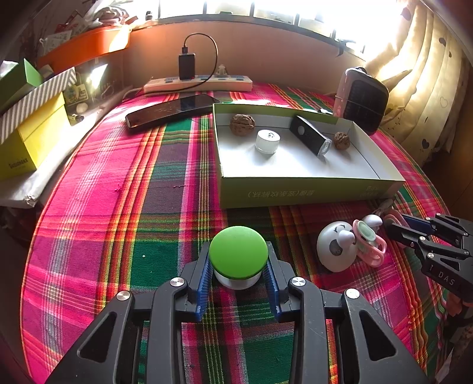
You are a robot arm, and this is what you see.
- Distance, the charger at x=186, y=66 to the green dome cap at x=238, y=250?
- 16.4 inches.
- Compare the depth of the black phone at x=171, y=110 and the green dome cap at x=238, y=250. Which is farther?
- The black phone.
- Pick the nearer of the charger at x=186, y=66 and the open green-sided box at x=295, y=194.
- The open green-sided box.
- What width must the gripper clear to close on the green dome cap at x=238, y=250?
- 1.3 inches.
